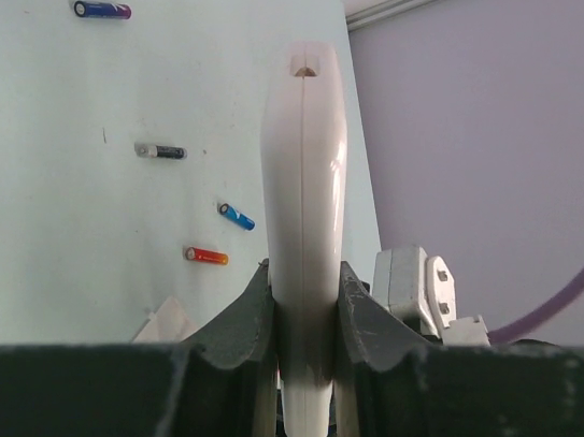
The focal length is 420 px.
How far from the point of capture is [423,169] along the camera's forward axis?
0.87 m

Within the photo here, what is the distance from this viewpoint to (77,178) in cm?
26.0

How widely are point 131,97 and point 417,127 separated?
2.276 feet

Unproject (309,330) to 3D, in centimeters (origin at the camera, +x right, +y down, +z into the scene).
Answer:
(0.5, 2.9, 11.1)

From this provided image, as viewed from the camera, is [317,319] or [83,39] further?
[83,39]

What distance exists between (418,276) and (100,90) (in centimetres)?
23.7

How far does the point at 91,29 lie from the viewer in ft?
0.94

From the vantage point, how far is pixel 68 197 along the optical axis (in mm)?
252

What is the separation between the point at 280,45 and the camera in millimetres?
555

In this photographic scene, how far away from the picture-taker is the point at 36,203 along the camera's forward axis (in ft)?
0.77

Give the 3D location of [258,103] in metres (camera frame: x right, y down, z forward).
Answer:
(-0.038, -0.131, 0.478)

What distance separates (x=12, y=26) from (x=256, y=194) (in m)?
0.25

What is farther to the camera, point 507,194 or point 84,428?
point 507,194

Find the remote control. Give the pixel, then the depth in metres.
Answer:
[304, 161], 0.085 metres

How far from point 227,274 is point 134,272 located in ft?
0.34

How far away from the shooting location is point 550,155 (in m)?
0.76

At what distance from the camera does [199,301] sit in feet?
1.11

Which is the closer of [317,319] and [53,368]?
[53,368]
